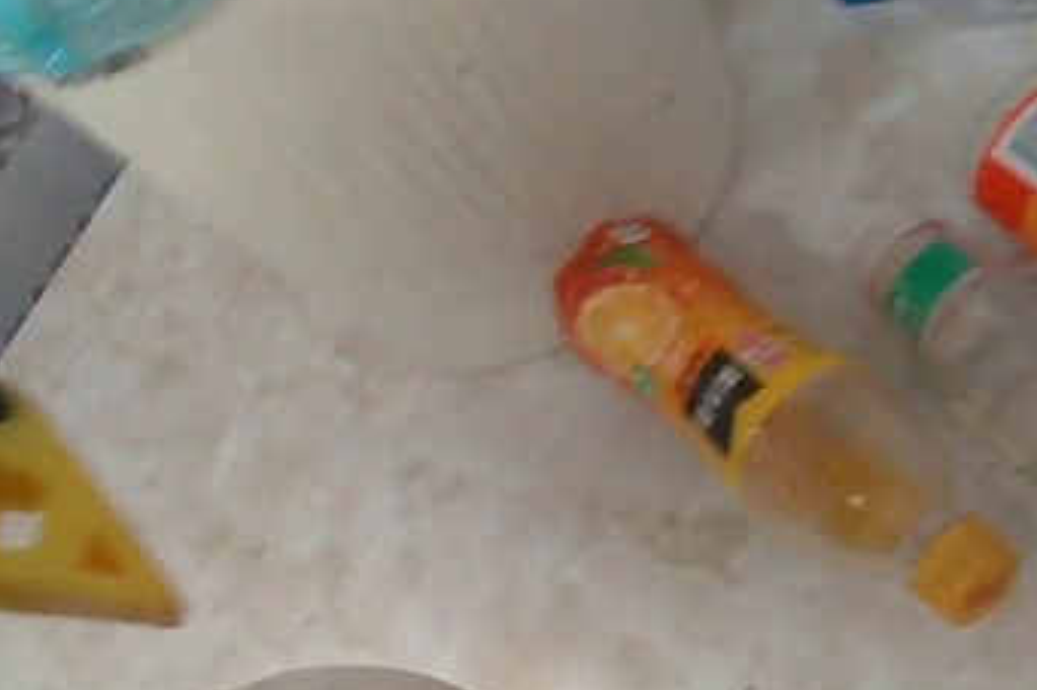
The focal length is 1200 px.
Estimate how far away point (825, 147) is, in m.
0.511
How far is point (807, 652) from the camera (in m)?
0.414
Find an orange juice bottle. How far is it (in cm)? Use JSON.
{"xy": [816, 445], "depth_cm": 38.5}
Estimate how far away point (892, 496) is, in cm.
37.4
